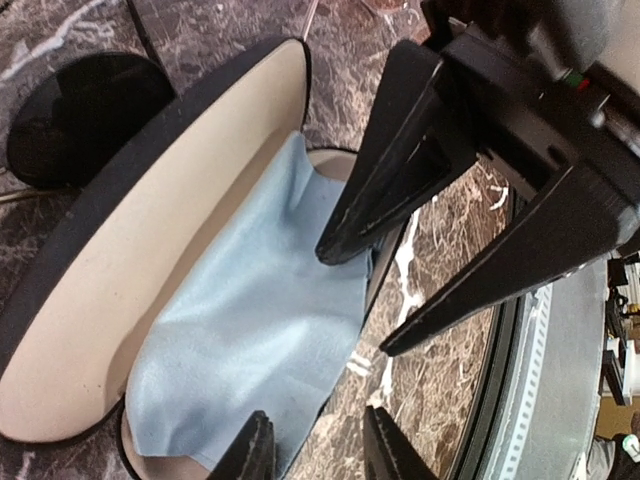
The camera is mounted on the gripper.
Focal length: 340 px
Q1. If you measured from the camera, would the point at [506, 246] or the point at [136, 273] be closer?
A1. That's the point at [506, 246].

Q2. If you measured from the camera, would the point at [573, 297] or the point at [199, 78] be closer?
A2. That's the point at [199, 78].

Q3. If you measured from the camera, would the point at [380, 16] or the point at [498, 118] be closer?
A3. That's the point at [498, 118].

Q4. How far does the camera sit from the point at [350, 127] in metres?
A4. 0.192m or so.

